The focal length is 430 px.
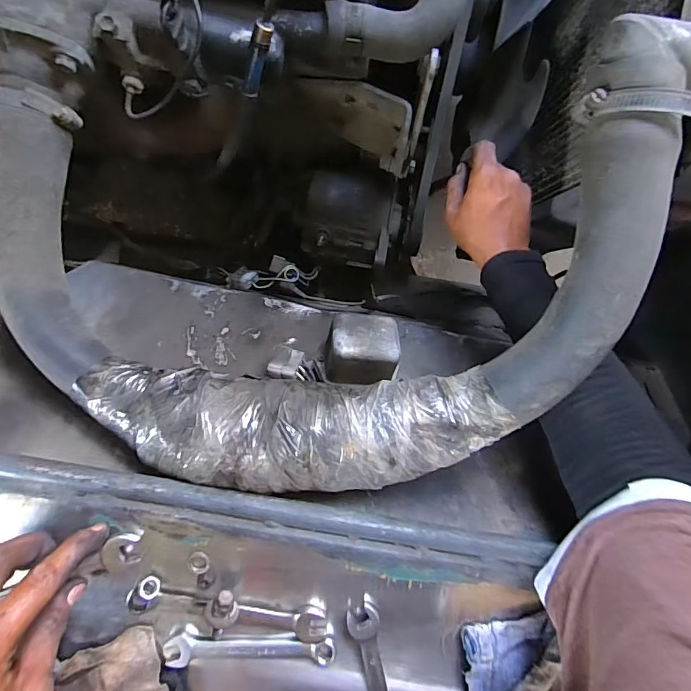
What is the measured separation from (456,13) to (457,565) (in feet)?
1.429

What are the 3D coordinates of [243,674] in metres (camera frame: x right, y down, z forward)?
(-0.077, 0.248, 0.360)

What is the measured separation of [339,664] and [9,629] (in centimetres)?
22.5

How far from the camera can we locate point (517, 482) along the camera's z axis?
42.4cm

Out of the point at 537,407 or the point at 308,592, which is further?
the point at 308,592

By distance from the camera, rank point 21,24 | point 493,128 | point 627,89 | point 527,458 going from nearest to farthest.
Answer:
point 627,89, point 21,24, point 527,458, point 493,128

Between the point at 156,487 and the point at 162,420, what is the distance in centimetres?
4.8

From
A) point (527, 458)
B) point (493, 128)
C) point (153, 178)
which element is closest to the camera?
point (527, 458)

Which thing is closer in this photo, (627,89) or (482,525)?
(627,89)

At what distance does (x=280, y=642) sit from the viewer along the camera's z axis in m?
0.354

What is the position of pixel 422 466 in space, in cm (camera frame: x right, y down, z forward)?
(5.8, 8.8, 33.3)

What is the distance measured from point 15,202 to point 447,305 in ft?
1.657

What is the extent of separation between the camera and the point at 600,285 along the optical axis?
0.267 m

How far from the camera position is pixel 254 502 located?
340 millimetres

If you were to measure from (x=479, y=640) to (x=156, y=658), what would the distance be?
0.798 ft

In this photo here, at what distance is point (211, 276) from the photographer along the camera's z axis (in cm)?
54.8

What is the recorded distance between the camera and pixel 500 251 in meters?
0.418

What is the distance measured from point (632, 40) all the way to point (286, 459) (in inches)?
13.79

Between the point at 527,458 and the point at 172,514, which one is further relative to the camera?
the point at 527,458

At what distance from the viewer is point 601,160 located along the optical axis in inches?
9.86

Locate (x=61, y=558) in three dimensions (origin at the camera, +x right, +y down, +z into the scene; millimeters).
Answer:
(-183, 135, 298)

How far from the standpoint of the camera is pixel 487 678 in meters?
0.346

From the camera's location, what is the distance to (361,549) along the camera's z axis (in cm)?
34.2
